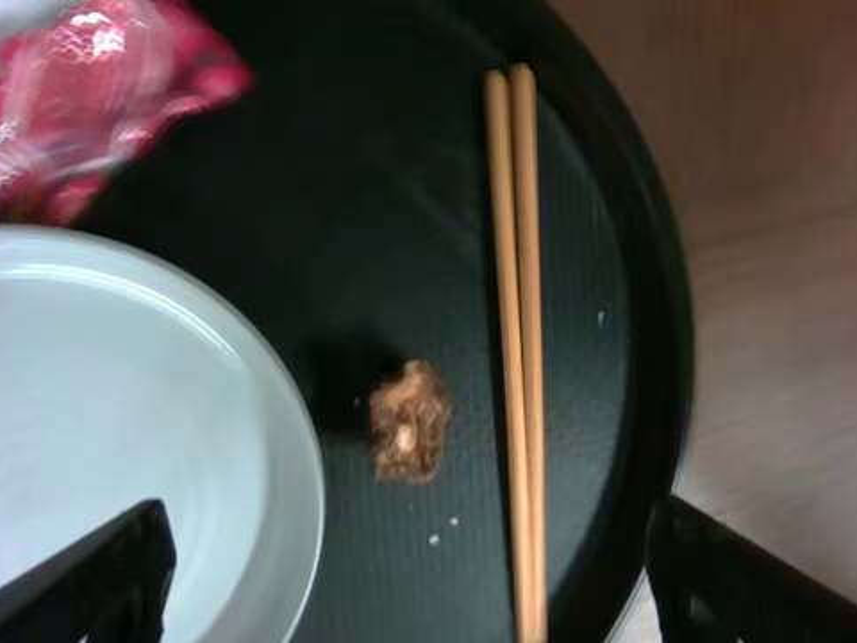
The photo shows the white plate seen at (65, 390), relative to the round black tray seen at (307, 195), on the left.
the on-screen vertical direction for getting the round black tray seen at (307, 195) to the white plate seen at (65, 390) is down
